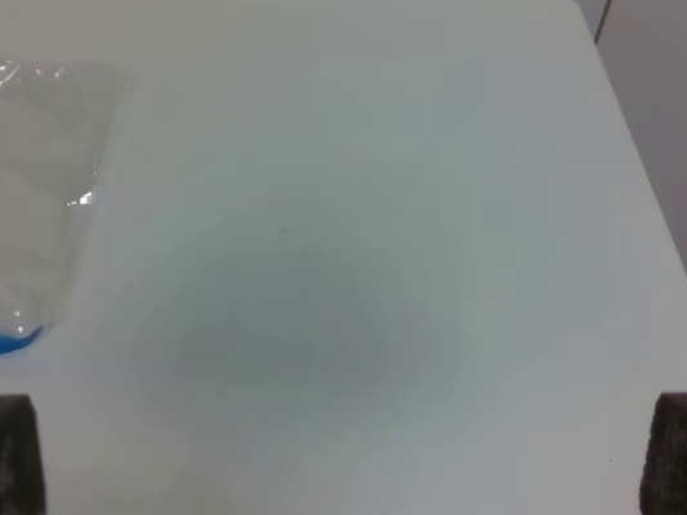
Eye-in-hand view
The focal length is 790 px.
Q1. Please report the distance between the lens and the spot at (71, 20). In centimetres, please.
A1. Approximately 62.7 cm.

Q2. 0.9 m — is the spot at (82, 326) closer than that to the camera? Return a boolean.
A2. True

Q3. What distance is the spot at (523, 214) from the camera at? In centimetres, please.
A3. Approximately 51.5 cm.

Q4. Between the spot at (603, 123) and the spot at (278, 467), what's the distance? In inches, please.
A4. Approximately 14.3 in.

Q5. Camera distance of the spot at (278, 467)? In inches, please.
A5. Approximately 15.1 in.

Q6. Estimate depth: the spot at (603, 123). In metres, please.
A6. Approximately 0.587 m.

